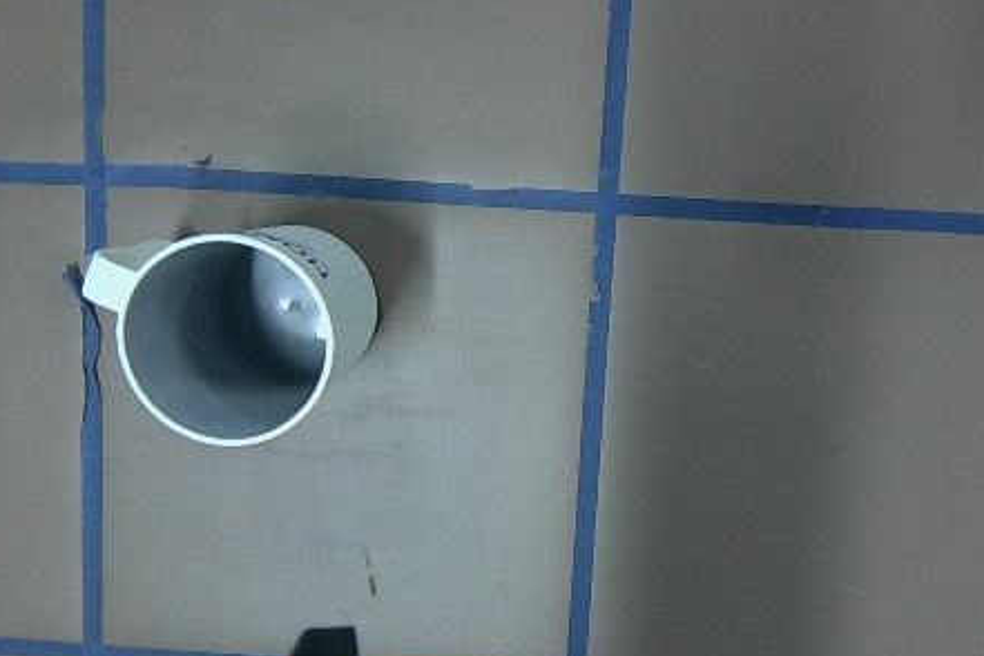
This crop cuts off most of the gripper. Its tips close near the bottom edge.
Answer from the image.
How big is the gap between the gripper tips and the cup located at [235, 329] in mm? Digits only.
378
